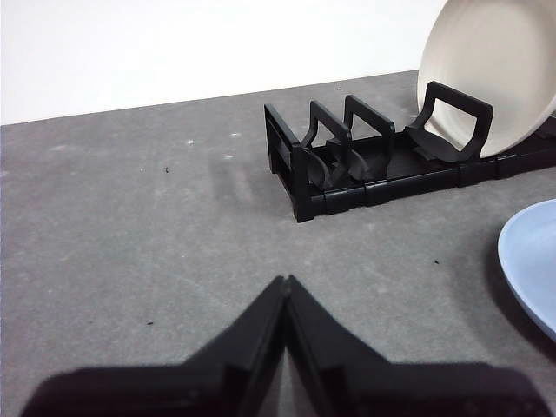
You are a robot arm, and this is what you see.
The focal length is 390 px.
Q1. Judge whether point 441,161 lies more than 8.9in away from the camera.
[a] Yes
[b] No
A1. a

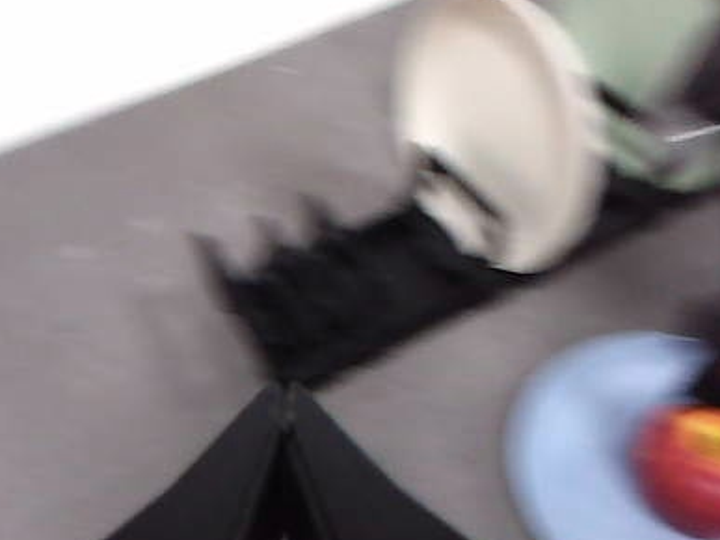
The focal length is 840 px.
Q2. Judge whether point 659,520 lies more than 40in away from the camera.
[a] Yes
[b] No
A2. b

